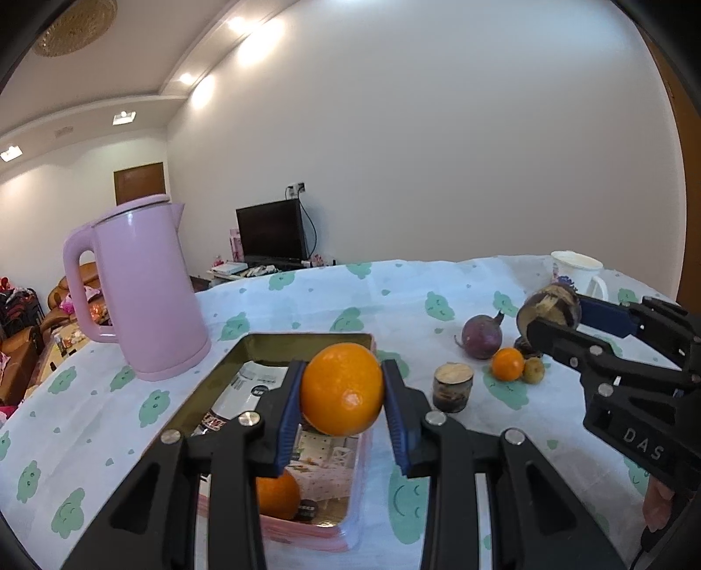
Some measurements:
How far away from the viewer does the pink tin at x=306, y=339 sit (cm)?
Maybe 28.5 centimetres.
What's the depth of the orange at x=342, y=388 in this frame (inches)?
It's roughly 3.7 inches from the lens.
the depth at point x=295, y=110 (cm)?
About 156.5 centimetres.
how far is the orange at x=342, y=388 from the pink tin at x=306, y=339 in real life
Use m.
The distance is about 0.195 metres.
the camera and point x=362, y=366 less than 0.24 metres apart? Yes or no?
Yes.
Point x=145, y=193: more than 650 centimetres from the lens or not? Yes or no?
No.
